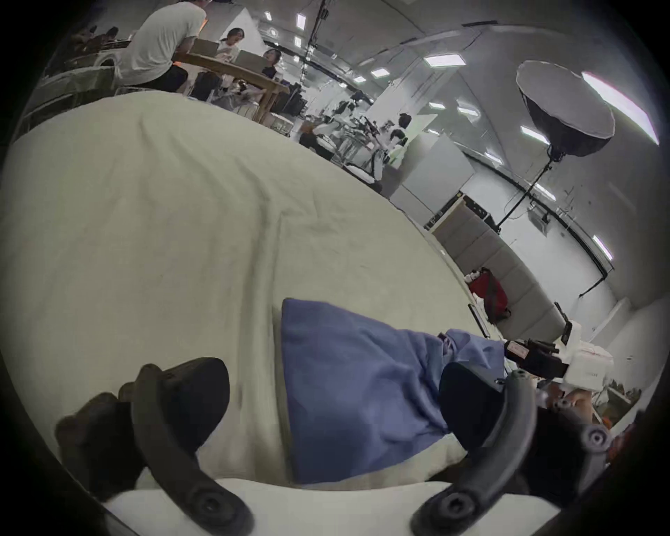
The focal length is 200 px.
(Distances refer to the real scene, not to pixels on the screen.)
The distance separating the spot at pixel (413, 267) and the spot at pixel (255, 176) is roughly 0.433 m.
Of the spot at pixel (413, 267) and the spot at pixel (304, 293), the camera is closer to the spot at pixel (304, 293).
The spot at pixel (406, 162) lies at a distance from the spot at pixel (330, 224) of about 3.565 m.
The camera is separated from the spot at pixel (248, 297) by 0.161 m.
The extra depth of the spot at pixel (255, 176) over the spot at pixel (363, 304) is 0.069 m.
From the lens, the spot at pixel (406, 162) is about 3.129 m away.
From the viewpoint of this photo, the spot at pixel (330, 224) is 0.363 m away.
